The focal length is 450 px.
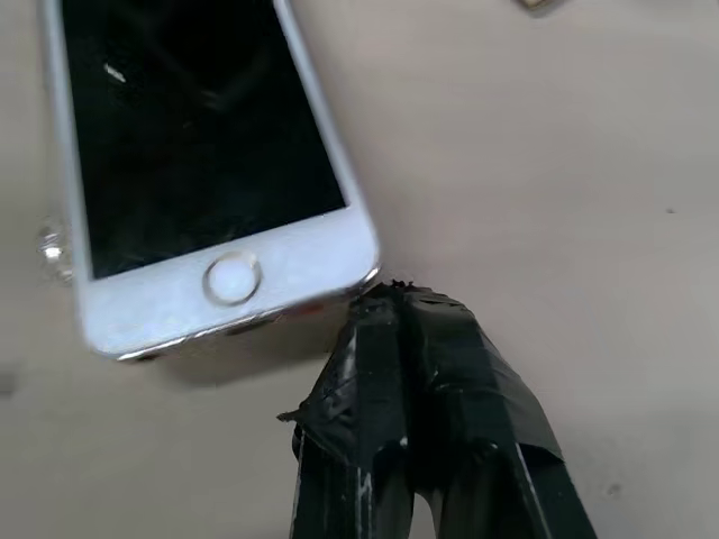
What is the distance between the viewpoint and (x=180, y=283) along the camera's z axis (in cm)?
8.4

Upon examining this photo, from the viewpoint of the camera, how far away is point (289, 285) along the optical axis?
3.32 inches

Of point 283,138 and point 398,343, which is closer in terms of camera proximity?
point 398,343

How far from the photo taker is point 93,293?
82mm

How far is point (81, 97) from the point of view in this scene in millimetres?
94

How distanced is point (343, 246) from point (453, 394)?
1.49 inches

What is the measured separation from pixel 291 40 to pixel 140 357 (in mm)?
77

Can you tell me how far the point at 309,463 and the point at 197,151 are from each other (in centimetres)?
6.8

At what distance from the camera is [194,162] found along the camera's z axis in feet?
0.30

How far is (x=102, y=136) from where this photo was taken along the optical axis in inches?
3.62

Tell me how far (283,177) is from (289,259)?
0.02 meters

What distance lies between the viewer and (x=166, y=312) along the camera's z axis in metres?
0.08

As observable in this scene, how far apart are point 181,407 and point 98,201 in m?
0.04

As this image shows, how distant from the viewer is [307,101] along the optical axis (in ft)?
0.32

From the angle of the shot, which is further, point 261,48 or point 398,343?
point 261,48

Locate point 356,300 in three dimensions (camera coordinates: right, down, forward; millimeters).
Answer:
(1, 6, 88)

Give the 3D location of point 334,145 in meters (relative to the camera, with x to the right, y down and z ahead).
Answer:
(-0.004, -0.027, 0.096)

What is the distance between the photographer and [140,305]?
0.268ft

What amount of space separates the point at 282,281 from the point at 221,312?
0.01 m

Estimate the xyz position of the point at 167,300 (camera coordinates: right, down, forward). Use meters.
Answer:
(-0.035, 0.006, 0.083)

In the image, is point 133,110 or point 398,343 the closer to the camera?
point 398,343
